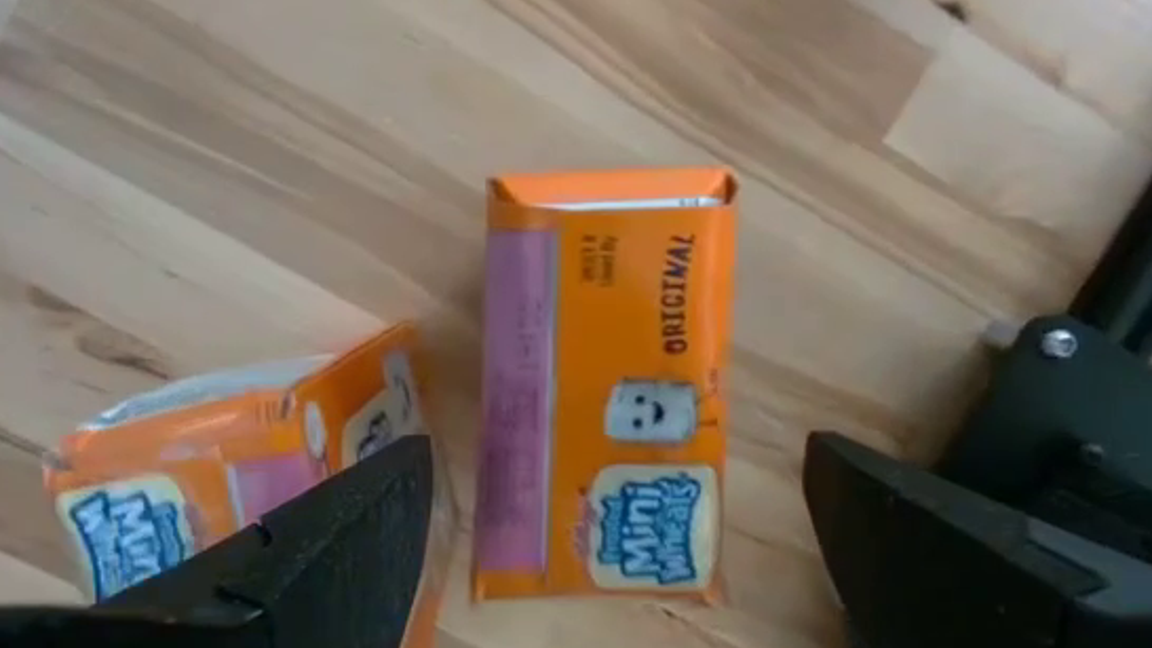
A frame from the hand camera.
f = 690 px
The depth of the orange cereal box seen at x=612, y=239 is 10.2 centimetres.
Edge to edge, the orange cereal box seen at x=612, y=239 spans 3.8 centimetres.
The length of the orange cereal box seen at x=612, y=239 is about 6.8 centimetres.
